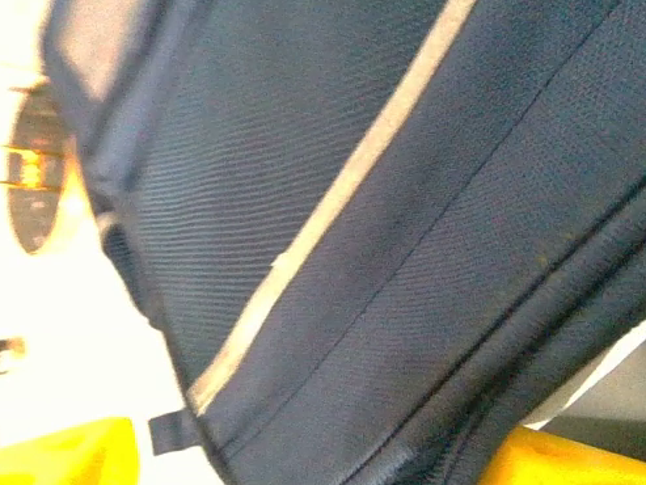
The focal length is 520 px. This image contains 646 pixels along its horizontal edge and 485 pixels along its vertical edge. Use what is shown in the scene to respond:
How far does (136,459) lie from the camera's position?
0.288ft

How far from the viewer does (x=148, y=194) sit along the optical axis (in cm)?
20.5

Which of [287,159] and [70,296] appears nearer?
[287,159]

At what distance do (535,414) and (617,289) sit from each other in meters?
0.025

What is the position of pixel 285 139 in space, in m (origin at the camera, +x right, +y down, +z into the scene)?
(-0.012, -0.031, 0.155)

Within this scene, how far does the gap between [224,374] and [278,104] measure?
0.086m

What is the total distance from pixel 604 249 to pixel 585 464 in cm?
3.4

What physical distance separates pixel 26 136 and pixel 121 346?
0.222 m

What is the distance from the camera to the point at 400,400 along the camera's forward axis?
0.113 meters

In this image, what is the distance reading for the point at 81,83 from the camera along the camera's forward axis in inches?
10.23

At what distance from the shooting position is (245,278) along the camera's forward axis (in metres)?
0.162

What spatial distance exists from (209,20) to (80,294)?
309 millimetres

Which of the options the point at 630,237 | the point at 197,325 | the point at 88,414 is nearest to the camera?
the point at 630,237

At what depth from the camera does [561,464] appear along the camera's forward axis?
0.241ft

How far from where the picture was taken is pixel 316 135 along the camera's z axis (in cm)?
14.7

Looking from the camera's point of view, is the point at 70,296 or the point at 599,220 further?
the point at 70,296

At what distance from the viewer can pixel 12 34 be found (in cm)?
44.8

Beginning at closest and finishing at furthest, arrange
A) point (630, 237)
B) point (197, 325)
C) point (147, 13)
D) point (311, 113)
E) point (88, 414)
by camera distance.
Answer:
point (630, 237), point (311, 113), point (197, 325), point (147, 13), point (88, 414)

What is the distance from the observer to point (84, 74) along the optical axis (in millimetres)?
260

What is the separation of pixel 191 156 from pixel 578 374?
0.145m

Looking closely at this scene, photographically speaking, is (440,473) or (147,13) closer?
(440,473)

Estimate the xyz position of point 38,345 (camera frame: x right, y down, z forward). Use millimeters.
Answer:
(-272, 98, 479)

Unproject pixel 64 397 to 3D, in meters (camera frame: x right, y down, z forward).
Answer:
(-0.226, 0.136, 0.439)
